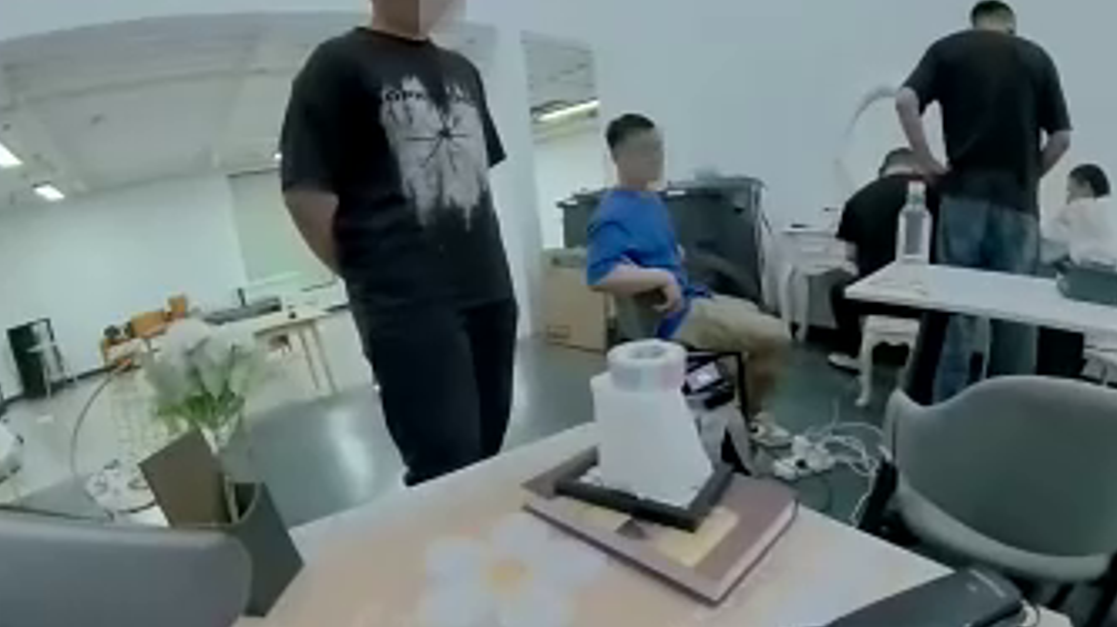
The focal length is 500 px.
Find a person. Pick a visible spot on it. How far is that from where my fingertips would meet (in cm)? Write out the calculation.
Where the fingertips would meet: pixel (505, 616), depth: about 10.7 cm
Person: pixel (414, 192), depth: about 87.6 cm
Ahead = object depth - fingertip depth = 87.6 - 10.7 = 76.9 cm
Right of the fingertips: about -21.5 cm
Down from the fingertips: about -39.2 cm
Distance = sqrt(ahead^2 + right^2 + down^2) = sqrt(76.9^2 + (-21.5)^2 + (-39.2)^2) = 89.0 cm
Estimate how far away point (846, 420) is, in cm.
191.6
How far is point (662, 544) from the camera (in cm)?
40.4
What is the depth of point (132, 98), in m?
2.767
